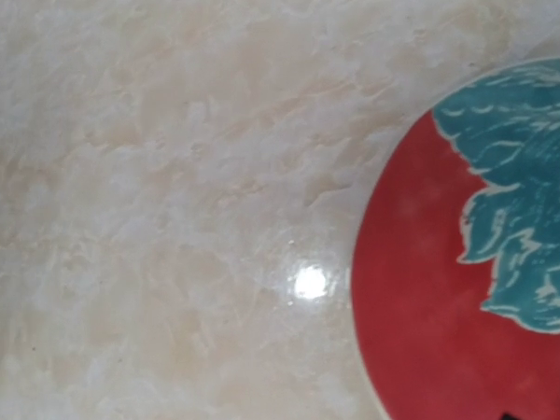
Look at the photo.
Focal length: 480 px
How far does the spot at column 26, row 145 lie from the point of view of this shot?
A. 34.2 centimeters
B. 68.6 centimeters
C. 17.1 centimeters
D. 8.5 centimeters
A

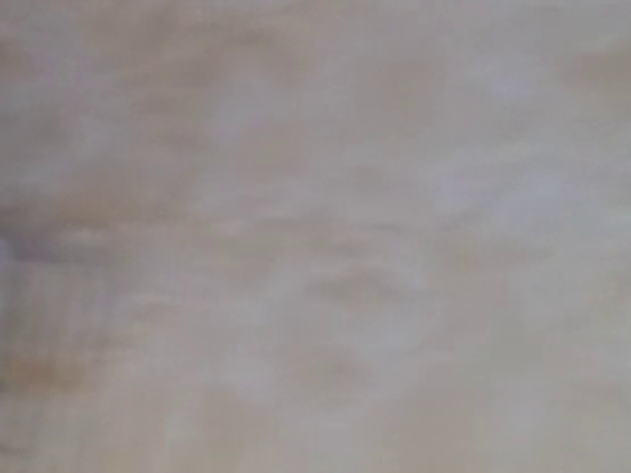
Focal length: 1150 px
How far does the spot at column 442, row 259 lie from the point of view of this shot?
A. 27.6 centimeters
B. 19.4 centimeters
A

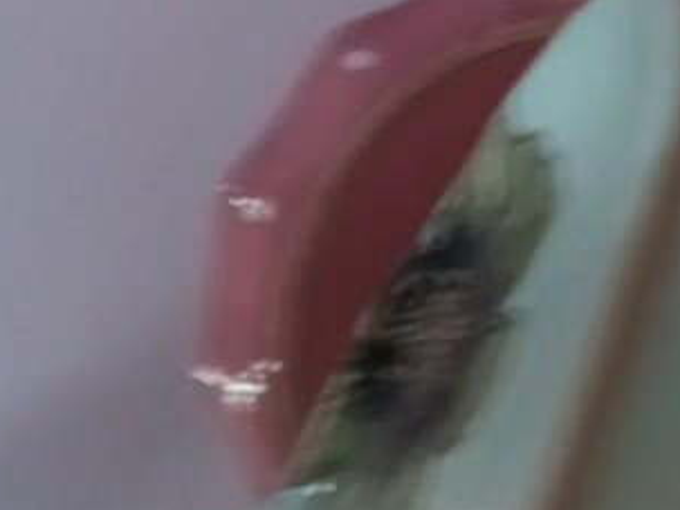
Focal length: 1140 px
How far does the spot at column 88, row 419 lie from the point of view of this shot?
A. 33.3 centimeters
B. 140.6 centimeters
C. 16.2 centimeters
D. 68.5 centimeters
D

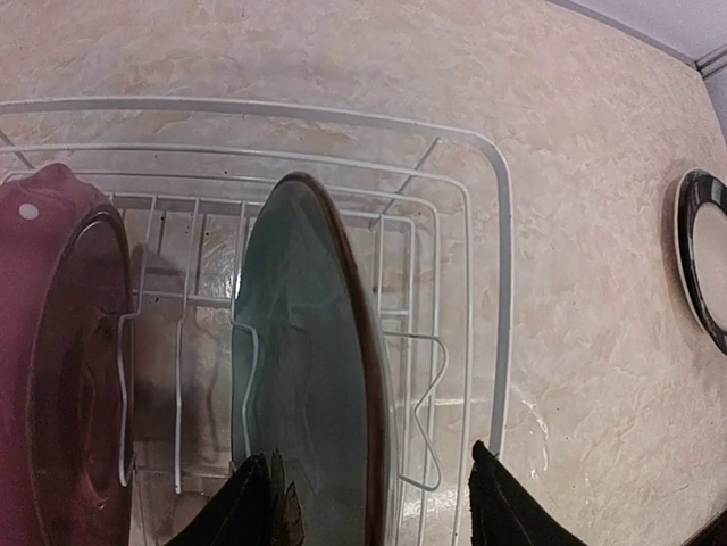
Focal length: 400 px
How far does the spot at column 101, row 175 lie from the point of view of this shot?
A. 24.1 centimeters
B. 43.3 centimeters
A

